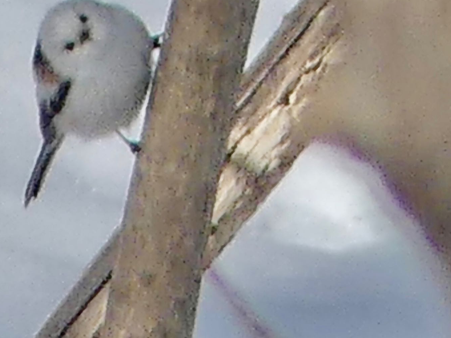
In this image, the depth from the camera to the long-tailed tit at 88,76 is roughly 79.9 cm.
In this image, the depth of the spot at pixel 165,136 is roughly 60.0 cm.
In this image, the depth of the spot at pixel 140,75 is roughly 79.4 cm.
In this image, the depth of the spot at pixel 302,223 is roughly 104.2 cm.
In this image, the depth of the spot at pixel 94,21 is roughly 80.5 cm.
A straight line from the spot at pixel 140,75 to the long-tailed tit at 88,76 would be 2.5 cm long.
